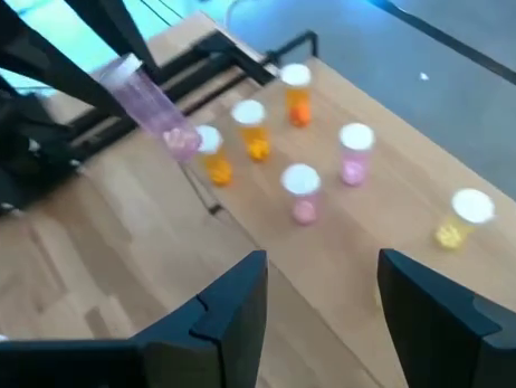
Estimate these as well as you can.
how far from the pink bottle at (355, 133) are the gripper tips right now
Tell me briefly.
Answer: That's about 20.1 cm.
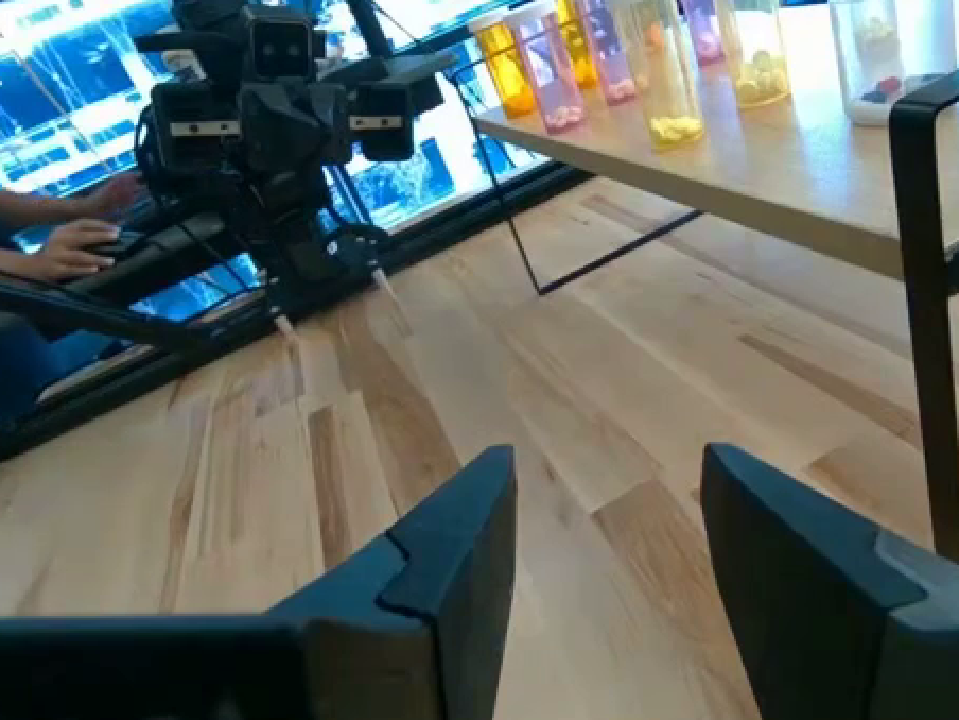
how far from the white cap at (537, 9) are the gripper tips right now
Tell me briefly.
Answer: That's about 34.6 cm.
